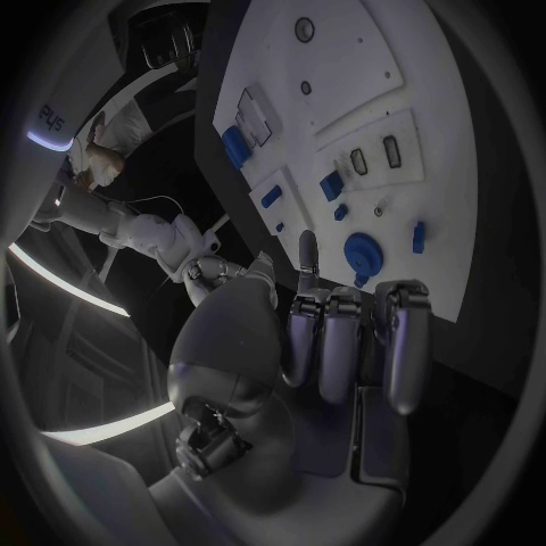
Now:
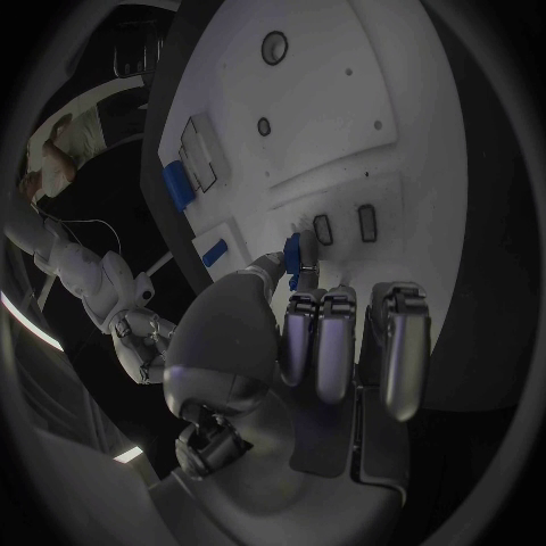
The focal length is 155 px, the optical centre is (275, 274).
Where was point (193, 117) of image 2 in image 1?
[248, 88]
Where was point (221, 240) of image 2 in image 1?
[276, 186]
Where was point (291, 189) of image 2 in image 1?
[332, 133]
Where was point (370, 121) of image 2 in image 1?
[381, 72]
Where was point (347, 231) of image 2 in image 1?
[377, 160]
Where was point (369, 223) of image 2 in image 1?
[393, 151]
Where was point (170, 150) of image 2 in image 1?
[225, 119]
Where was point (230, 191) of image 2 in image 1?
[283, 143]
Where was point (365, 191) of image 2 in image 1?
[386, 126]
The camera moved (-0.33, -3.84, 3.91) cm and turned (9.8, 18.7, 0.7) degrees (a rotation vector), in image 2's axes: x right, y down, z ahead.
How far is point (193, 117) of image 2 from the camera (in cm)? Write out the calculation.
In image 1: (248, 88)
Lens distortion: too large to triangulate
Estimated depth ≈ 11.9 cm
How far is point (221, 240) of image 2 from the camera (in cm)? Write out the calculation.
In image 1: (276, 186)
Lens distortion: too large to triangulate
Estimated depth ≈ 21.2 cm
